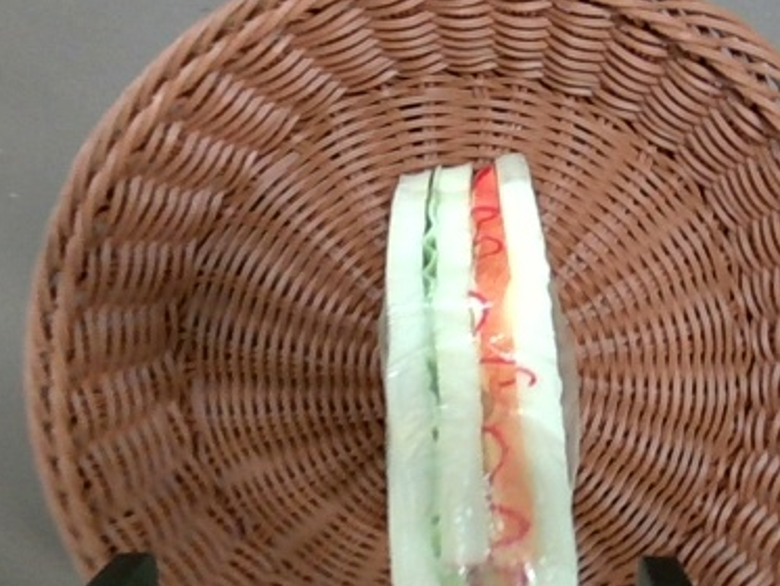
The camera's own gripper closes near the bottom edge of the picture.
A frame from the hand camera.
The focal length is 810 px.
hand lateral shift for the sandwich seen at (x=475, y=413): right: 0.6 inches
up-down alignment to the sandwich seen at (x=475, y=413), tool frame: up: 0.6 inches
